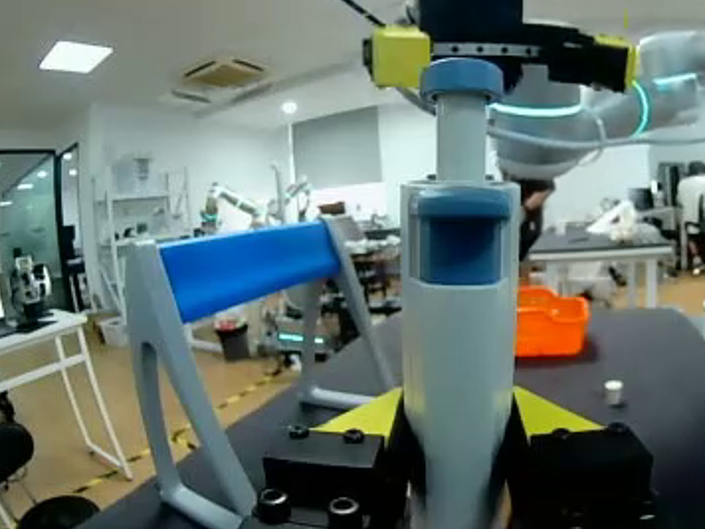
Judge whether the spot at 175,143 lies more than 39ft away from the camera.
No.

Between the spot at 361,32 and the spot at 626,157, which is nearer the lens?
The spot at 361,32.

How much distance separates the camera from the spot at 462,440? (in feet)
0.3ft.

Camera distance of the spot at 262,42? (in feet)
11.1ft.

